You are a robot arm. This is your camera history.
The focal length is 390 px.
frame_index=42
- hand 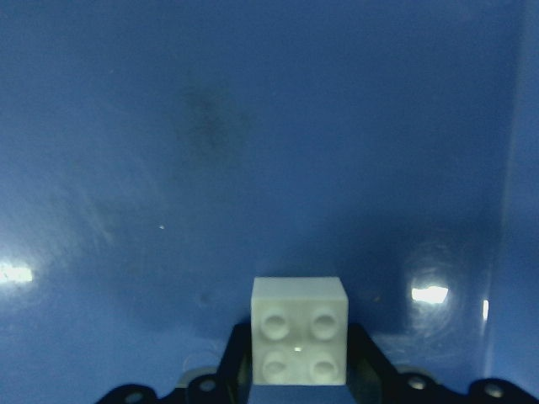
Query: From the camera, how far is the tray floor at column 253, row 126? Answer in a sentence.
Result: It's about 14.1 cm away.
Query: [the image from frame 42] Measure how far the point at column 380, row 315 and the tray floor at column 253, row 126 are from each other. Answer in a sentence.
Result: It comes to 8.7 cm.
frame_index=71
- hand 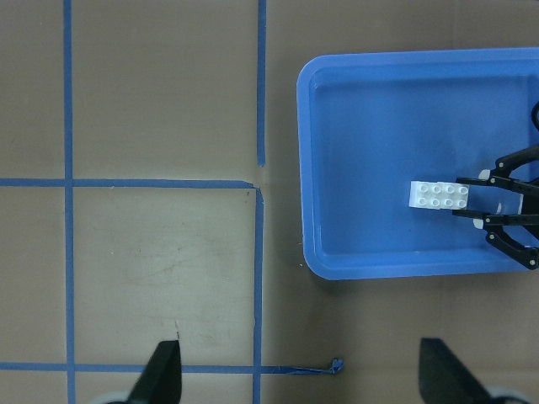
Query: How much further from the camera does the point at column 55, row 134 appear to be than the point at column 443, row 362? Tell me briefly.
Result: 36.4 cm.
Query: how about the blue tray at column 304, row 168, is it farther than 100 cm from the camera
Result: No
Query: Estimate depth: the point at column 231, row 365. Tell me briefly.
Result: 50.6 cm or so.
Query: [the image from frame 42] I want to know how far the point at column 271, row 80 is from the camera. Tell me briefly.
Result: 13.8 cm.
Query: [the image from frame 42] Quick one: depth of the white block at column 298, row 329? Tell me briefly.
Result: Somewhere near 13.1 cm.
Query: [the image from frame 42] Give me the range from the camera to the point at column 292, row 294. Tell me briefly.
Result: 13.2 cm, roughly.
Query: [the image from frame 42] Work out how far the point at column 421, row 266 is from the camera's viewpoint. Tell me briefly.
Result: Somewhere near 14.8 cm.
